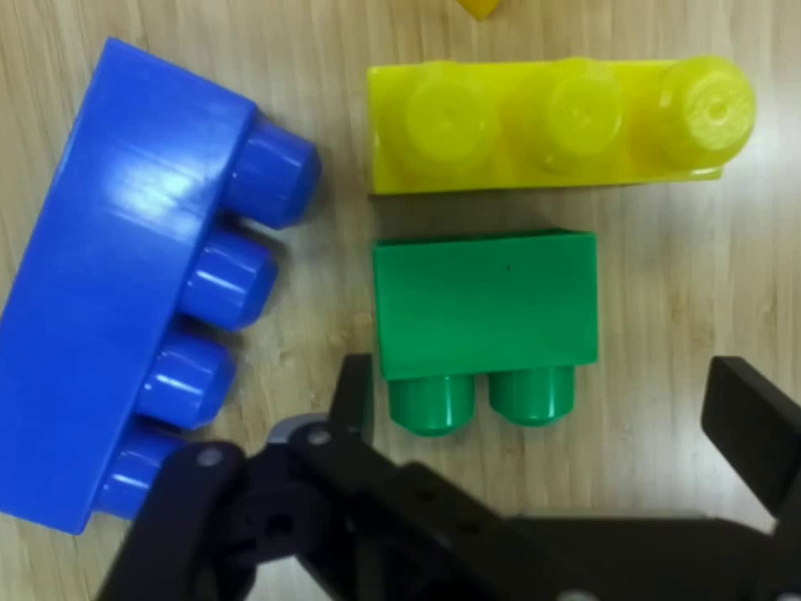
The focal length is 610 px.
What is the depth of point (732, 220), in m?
0.20
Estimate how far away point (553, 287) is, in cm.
16.6
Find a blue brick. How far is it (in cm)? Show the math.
Location: (98, 372)
Edges: (47, 525), (220, 87)
Size in the image = √((220 - 47)² + (525 - 87)²) = 471 px
Actual size ≈ 12.6 cm
Distance from the camera = focal length × actual size / size in the image = 610 × 12.6 / 471 = 16.3 cm
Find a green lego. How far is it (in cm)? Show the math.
Location: (486, 299)
Edges: (379, 340), (597, 326)
Size in the image = √((597 - 379)² + (340 - 326)²) = 218 px
Actual size ≈ 6.0 cm
Distance from the camera = focal length × actual size / size in the image = 610 × 6.0 / 218 = 16.8 cm
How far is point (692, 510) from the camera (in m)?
0.22
